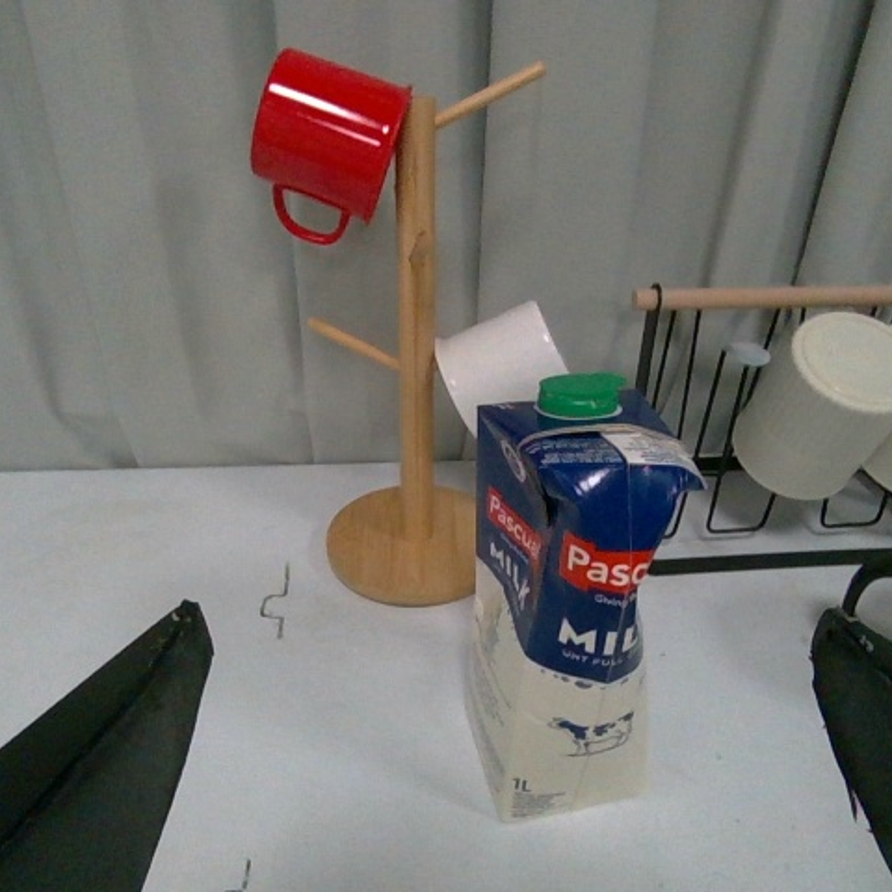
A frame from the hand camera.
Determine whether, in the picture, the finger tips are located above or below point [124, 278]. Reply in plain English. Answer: In the picture, the finger tips are below point [124, 278].
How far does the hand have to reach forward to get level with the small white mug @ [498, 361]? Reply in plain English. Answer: That'd be 12.5 in.
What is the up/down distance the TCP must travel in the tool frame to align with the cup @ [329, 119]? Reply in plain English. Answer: Moving 1.3 in up aligns it.
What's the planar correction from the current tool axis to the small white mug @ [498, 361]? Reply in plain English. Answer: You'd move 1.3 in right and 3.7 in down.
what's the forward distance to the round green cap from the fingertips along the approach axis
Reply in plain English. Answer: Something like 6.7 in.
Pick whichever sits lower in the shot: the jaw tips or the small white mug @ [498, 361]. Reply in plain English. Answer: The jaw tips are lower in the shot.
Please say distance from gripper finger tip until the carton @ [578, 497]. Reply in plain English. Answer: 5.6 in from the fingertips.
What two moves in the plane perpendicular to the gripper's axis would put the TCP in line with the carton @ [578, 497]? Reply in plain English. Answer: You'd move 1.6 in right and 2.4 in down.
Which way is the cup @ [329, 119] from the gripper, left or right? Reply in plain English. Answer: The answer is left.
